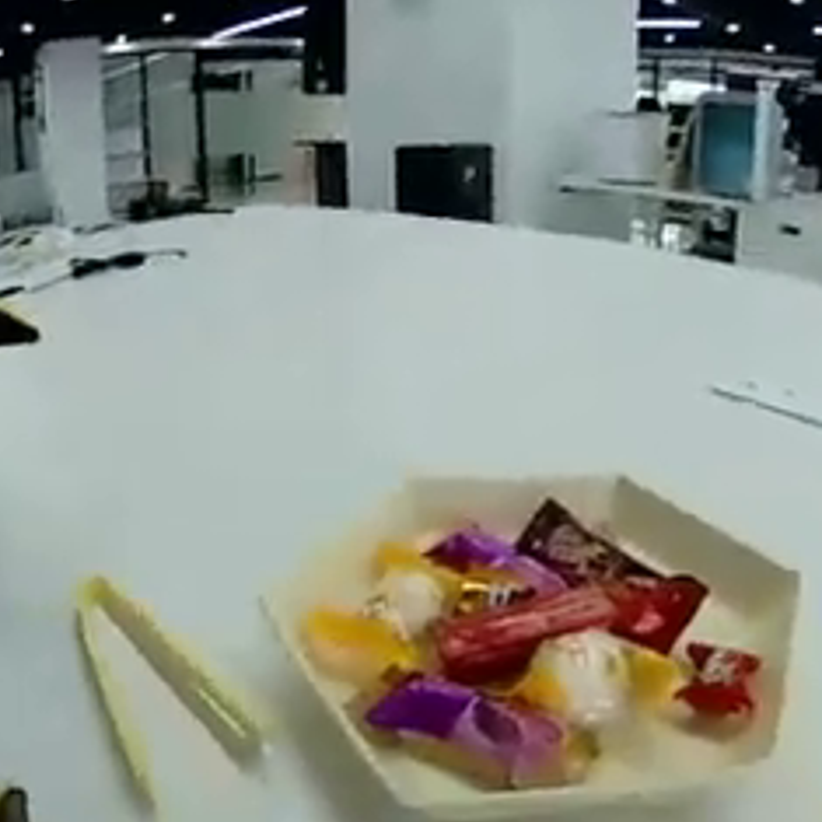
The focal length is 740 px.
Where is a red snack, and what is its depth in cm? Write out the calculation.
Pixel: (480, 648)
Opposite edges: (438, 657), (618, 614)
Size in the image = √((618 - 438)² + (657 - 614)²) = 185 px
Actual size ≈ 7.0 cm
Depth = focal length × actual size / size in the image = 740 × 7.0 / 185 = 28.0 cm
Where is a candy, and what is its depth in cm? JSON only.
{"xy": [557, 536], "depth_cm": 33.3}
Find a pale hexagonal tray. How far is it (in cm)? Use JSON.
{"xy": [652, 757], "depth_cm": 23.9}
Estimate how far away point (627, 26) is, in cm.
309.3
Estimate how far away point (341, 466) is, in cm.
45.8
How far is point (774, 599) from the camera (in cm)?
29.4
